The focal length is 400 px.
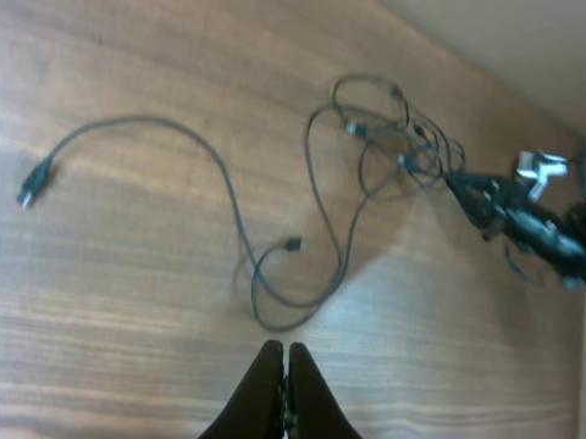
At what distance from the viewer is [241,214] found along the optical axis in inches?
19.14

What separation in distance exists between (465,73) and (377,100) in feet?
0.777

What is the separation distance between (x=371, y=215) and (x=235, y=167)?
0.225m

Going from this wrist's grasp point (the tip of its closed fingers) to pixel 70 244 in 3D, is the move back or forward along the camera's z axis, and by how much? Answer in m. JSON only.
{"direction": "forward", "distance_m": 0.294}

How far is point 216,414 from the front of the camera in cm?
45.6

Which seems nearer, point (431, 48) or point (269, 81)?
point (269, 81)

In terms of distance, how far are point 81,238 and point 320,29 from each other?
0.421 metres

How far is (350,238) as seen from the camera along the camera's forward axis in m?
0.571

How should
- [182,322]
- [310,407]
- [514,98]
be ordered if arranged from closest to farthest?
[310,407] < [182,322] < [514,98]

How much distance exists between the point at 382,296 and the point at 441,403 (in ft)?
0.731

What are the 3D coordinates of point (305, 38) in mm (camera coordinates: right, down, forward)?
(18, -253, 552)

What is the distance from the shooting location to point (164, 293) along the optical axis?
0.433 m

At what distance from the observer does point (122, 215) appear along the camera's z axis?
416 mm

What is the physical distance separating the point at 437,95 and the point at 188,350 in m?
0.572

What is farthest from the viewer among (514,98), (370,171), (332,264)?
(514,98)

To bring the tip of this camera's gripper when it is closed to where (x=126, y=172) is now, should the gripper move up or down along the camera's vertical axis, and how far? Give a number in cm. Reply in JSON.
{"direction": "up", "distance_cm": 8.4}

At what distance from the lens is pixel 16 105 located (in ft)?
1.224

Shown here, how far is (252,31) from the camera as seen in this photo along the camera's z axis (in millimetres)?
508

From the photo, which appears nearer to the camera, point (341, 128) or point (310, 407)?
point (310, 407)

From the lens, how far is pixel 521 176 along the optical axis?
0.550 metres

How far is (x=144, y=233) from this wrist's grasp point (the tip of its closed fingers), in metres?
0.368

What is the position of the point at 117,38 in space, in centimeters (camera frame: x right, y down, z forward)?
(-19.0, -19.6, 42.4)

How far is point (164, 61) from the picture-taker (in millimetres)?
448

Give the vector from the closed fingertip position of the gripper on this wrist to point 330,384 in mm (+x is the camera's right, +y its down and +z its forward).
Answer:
(52, 192, 444)

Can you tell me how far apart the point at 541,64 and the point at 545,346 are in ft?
1.851

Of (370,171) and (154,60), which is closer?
(154,60)

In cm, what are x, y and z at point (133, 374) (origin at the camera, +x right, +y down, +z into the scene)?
(-16.8, 16.4, 41.3)
